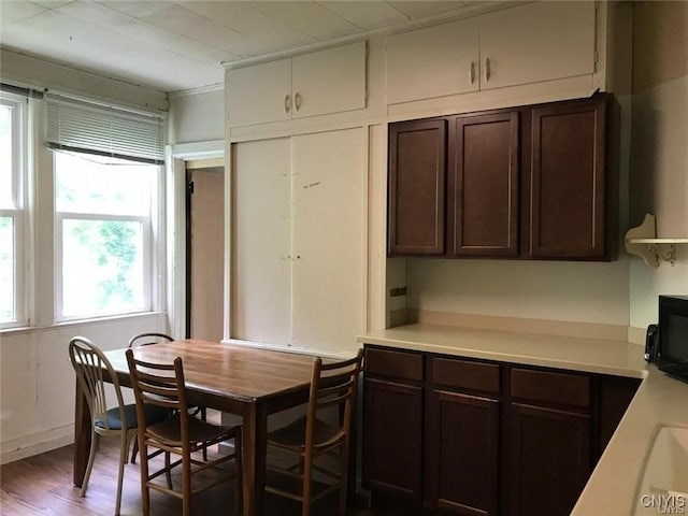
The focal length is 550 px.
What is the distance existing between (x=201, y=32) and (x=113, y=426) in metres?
2.23

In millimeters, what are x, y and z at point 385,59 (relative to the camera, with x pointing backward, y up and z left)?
(-3049, 1103, -230)

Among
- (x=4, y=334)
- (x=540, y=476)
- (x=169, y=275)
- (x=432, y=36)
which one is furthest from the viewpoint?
(x=169, y=275)

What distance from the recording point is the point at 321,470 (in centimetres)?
290

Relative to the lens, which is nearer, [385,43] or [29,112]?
[385,43]

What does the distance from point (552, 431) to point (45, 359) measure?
10.6 feet

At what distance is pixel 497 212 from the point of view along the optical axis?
2707 mm

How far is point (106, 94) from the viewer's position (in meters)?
4.12

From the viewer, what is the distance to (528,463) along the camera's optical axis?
2.44m

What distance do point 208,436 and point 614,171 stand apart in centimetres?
230

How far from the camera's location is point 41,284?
3723mm

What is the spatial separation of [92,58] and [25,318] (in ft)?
5.93

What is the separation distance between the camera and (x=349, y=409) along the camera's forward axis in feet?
8.98

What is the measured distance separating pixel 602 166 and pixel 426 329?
48.4 inches

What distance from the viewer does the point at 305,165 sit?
11.0 feet

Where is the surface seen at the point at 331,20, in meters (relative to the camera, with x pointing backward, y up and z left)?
(-2.92, 1.26, 0.07)

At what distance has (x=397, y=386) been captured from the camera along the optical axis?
2795 mm

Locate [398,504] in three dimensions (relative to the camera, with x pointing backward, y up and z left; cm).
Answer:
(-295, -133, -29)

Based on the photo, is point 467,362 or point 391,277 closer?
point 467,362

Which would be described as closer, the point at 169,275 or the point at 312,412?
the point at 312,412

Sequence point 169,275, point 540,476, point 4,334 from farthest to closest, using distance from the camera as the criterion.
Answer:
point 169,275 > point 4,334 > point 540,476

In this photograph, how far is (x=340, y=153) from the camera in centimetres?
322

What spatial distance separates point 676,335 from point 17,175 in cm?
387
